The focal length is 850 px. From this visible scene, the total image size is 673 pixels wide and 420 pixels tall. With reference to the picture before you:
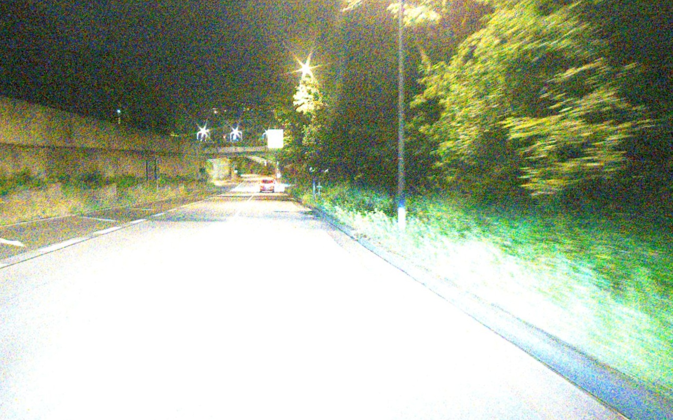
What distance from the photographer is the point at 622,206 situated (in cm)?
1234

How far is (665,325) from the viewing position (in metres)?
6.42

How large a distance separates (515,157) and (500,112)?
3.11 metres

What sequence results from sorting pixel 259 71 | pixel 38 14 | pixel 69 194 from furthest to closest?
pixel 38 14 → pixel 259 71 → pixel 69 194

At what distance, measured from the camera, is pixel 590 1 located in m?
11.3

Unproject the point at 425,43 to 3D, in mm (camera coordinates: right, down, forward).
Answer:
(2684, -4799, 25785)

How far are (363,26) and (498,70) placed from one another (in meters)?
13.7

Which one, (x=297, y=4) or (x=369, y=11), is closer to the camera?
(x=369, y=11)

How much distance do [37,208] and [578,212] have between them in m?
25.2

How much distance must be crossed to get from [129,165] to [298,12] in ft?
64.1

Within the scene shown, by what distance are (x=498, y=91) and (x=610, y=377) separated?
1062 centimetres

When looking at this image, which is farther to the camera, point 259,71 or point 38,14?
point 38,14

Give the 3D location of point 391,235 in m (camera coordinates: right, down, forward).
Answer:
(1.19, 0.52, 18.58)

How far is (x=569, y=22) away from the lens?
428 inches

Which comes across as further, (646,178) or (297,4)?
(297,4)

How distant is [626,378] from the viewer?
6.18 metres

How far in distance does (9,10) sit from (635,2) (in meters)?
70.1

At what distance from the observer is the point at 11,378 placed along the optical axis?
256 inches

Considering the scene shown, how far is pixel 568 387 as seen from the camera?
262 inches

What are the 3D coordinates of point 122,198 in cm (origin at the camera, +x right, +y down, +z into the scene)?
(-1230, -61, 4833)

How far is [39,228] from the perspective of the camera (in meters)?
26.4

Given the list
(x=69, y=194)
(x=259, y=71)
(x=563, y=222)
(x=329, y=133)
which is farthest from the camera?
(x=259, y=71)

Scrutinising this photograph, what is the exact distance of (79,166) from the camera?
51425 millimetres
